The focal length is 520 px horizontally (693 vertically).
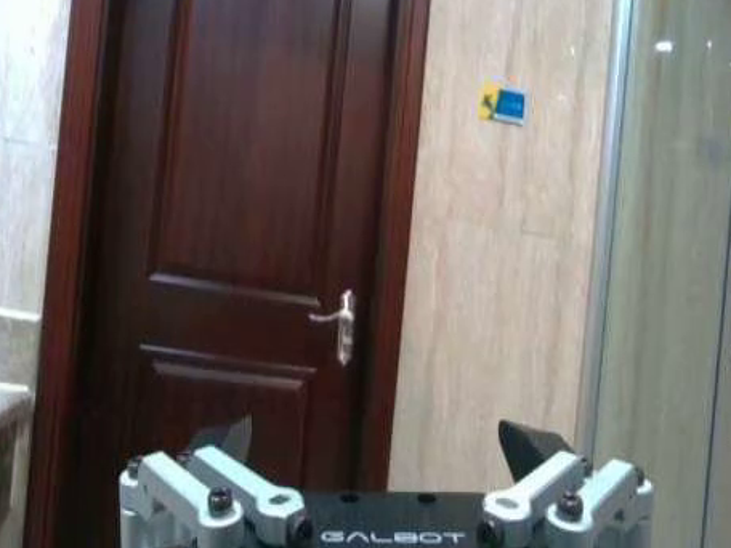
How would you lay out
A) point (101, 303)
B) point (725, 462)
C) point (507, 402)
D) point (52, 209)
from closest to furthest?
point (725, 462) → point (52, 209) → point (101, 303) → point (507, 402)

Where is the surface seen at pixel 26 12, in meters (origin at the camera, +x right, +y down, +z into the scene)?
(-0.781, -0.452, 1.149)

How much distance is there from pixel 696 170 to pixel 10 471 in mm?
1611

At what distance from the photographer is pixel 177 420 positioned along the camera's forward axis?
1.301 meters

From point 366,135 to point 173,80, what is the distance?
511 mm

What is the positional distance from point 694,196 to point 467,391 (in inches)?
24.36

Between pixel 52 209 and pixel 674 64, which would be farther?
pixel 674 64

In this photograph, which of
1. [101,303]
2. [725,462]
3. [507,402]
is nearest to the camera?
[725,462]

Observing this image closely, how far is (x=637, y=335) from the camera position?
52.93 inches

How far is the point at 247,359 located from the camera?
1.337m

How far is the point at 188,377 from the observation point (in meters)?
1.306

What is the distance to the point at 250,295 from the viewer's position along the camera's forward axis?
4.393 feet

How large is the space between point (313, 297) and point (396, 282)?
0.231m

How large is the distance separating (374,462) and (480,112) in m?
0.726

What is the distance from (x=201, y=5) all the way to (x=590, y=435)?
4.322 ft

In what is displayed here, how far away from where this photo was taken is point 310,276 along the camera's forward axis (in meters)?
1.372

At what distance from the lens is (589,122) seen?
4.686 feet

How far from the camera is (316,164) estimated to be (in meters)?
1.378

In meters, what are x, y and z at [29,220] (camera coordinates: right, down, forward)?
(-0.767, -0.092, 1.148)

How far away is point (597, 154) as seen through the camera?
1.433 m

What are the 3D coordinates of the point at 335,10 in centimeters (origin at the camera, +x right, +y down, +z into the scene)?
(-8.3, -53.6, 139.0)

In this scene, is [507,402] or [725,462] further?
[507,402]

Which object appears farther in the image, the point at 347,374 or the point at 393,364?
the point at 347,374
